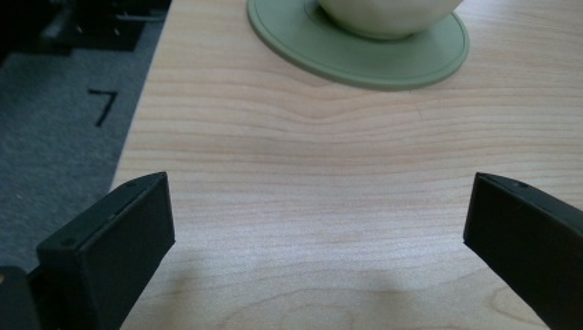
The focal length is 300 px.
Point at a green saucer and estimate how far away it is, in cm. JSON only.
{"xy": [407, 63], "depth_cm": 18.4}
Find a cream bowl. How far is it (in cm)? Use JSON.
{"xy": [385, 19], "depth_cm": 17.0}
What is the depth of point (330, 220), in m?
0.123
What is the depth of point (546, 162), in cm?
15.5
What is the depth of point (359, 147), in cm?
14.7
